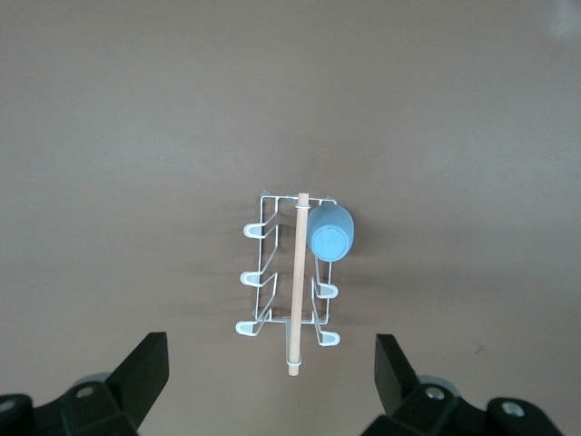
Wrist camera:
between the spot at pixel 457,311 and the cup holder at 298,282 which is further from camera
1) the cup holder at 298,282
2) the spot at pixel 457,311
2
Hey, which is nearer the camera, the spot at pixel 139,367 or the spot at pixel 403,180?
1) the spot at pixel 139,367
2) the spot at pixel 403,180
1
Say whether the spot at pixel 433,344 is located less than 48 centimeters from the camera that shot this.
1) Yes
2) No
2
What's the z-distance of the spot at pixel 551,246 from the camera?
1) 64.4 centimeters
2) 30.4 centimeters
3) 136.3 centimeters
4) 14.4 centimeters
1
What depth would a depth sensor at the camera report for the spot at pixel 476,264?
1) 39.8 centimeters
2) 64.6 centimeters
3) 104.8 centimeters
2
